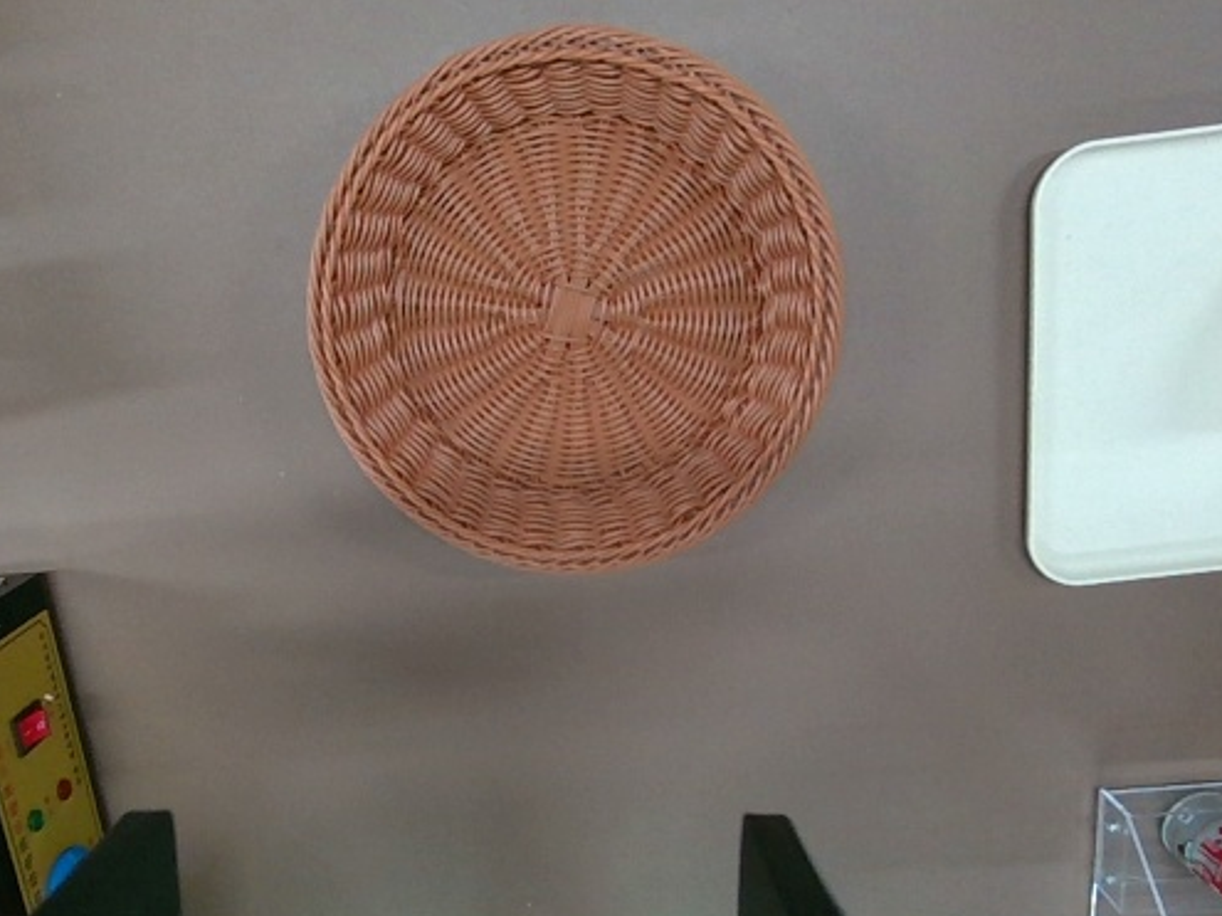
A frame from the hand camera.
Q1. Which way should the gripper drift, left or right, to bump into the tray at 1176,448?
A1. right

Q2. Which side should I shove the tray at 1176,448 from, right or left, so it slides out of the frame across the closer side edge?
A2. left

